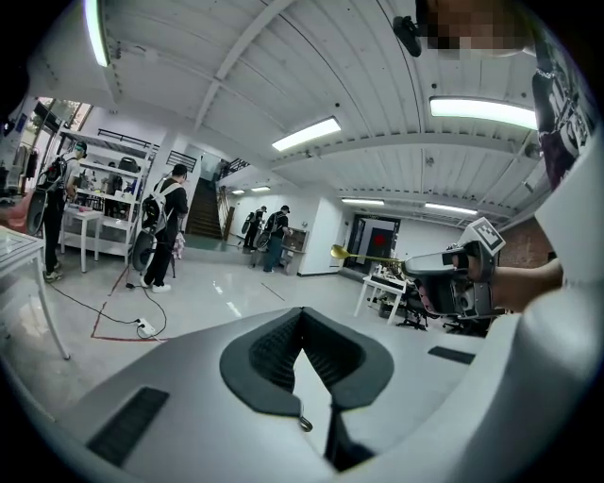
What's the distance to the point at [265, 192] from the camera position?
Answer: approximately 513.1 cm
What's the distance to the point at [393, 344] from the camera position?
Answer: approximately 149.4 cm
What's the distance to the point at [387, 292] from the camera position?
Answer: approximately 291.3 cm
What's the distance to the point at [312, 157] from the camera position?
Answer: approximately 229.4 cm
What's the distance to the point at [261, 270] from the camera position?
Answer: approximately 359.4 cm
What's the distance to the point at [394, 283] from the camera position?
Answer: approximately 172.4 cm
